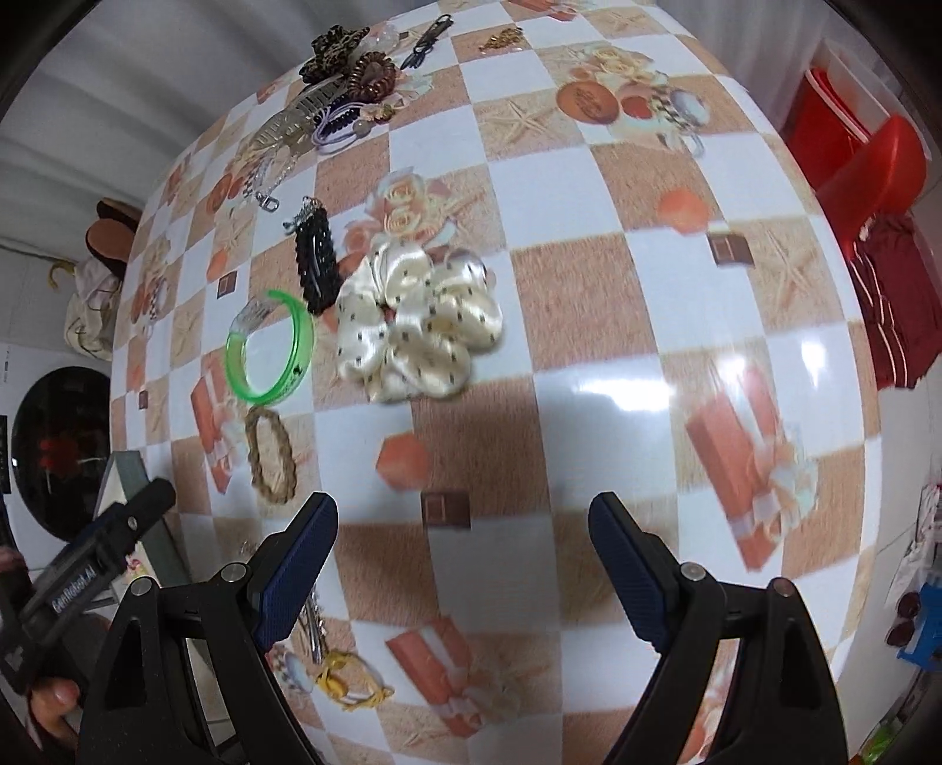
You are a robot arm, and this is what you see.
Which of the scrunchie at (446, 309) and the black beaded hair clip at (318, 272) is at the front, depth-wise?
the scrunchie
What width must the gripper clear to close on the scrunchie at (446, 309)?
7.6 cm
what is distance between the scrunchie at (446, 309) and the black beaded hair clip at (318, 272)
11.8 cm
